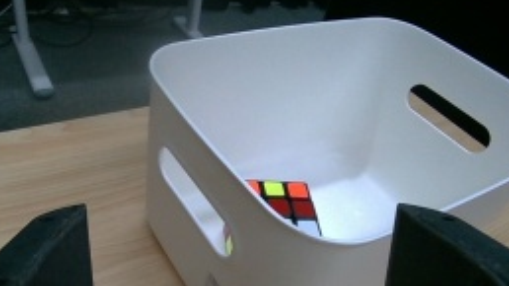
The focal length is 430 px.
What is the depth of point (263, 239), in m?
0.202
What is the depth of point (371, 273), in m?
0.235
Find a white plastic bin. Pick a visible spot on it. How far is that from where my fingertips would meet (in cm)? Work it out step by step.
Where the fingertips would meet: at (234, 236), depth ≈ 11.4 cm
White plastic bin: at (283, 103), depth ≈ 37.6 cm
Ahead = object depth - fingertip depth = 37.6 - 11.4 = 26.2 cm
Right of the fingertips ≈ 6.5 cm
Down from the fingertips ≈ -9.9 cm
Straight-line distance = √(ahead² + right² + down²) = √(26.2² + 6.5² + (-9.9)²) = 28.8 cm
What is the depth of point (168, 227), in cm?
30.8
